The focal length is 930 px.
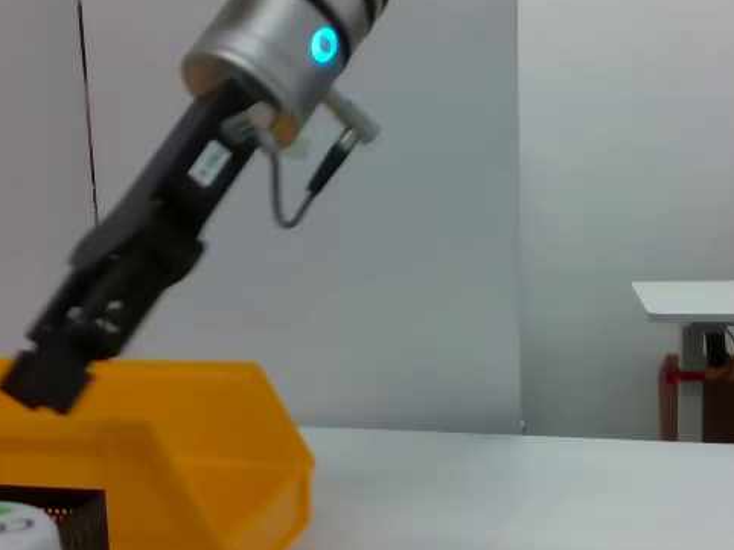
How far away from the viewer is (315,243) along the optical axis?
0.86m

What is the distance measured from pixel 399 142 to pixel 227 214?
177mm

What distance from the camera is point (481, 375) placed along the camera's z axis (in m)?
0.85

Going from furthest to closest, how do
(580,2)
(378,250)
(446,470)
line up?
(580,2)
(378,250)
(446,470)

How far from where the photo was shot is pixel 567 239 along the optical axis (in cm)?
252.7

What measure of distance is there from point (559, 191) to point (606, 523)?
78.06 inches

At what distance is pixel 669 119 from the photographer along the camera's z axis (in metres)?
2.44

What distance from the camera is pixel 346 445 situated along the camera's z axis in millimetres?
796

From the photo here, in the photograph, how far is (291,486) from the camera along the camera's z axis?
20.31 inches

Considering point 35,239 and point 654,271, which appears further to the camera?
point 654,271

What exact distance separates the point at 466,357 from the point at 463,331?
0.02m

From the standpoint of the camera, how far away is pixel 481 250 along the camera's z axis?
0.83 metres

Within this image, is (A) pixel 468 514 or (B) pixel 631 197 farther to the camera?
(B) pixel 631 197

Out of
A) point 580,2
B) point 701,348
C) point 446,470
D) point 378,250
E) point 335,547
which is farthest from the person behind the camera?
point 580,2

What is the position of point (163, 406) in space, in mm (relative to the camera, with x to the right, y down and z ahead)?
(-124, 80, 559)

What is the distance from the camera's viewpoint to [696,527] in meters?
0.60

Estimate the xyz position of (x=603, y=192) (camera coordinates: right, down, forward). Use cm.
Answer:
(62.2, -21.6, 249.5)

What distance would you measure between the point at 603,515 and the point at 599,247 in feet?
6.43

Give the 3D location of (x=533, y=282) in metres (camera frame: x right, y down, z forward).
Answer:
(0.454, 0.022, 2.556)

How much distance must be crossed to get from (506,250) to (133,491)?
1.582ft

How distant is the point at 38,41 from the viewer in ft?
2.68

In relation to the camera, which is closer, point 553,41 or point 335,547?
point 335,547

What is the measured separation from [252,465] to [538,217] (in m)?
2.08
